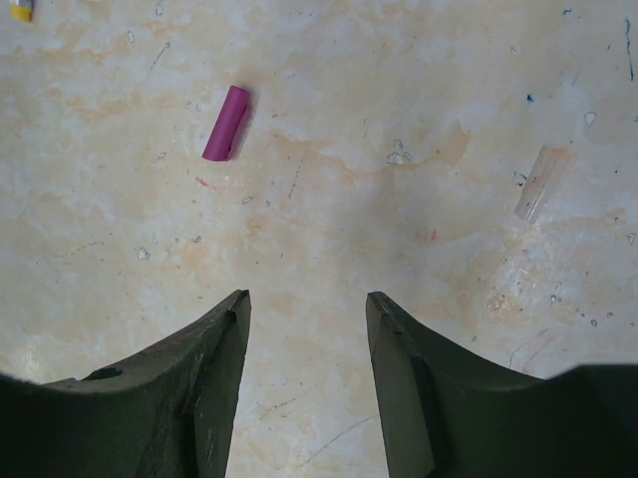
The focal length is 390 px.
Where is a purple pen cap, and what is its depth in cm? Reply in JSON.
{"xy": [224, 138], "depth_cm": 20.8}
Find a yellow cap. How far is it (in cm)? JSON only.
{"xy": [18, 15], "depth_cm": 23.3}
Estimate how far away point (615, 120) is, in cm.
16.4
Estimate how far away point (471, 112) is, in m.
0.179
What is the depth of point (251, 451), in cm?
26.2
